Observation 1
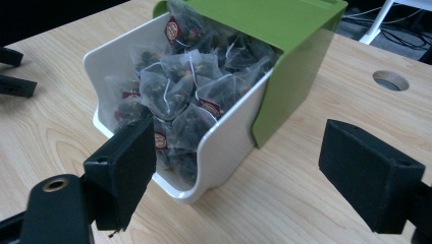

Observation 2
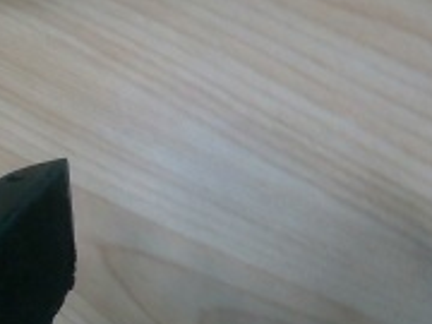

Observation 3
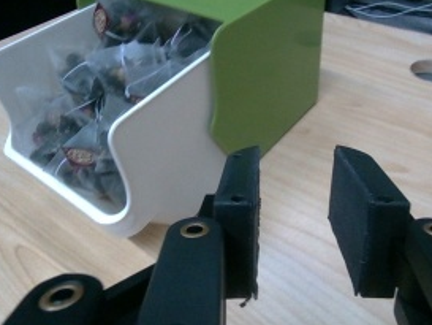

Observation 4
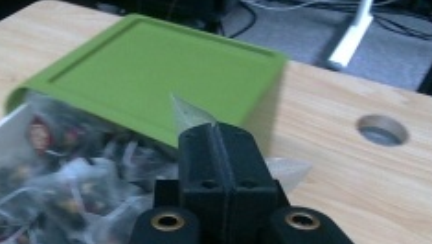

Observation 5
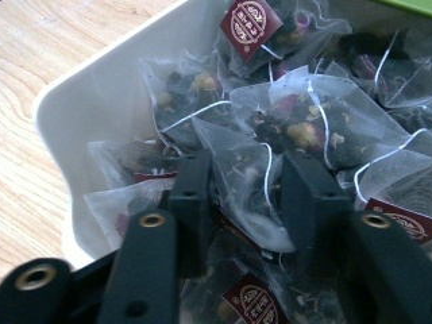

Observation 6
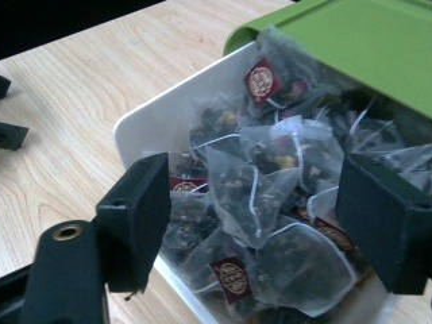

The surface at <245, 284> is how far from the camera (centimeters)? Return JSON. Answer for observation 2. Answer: {"answer_cm": 12.9}
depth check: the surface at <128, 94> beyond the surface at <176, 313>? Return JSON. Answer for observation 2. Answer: {"answer": true}
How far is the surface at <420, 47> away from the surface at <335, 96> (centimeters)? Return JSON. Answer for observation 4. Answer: {"answer_cm": 146.9}
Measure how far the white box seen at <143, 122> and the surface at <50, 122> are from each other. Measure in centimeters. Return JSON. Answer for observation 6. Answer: {"answer_cm": 20.5}
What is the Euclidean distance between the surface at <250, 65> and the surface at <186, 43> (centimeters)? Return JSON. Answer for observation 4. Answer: {"answer_cm": 5.4}
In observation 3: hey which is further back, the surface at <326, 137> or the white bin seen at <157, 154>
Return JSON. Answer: {"answer": "surface at <326, 137>"}
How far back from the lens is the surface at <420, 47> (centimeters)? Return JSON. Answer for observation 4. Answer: {"answer_cm": 173.6}
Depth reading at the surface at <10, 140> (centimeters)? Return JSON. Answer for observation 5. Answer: {"answer_cm": 21.8}
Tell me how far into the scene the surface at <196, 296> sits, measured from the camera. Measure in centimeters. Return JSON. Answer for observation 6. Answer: {"answer_cm": 14.2}
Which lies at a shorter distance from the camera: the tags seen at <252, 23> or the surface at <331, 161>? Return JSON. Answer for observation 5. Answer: {"answer": "surface at <331, 161>"}
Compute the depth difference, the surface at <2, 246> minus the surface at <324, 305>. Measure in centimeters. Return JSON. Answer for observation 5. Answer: {"answer_cm": 9.2}
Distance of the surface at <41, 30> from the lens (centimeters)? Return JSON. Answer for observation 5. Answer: {"answer_cm": 31.2}
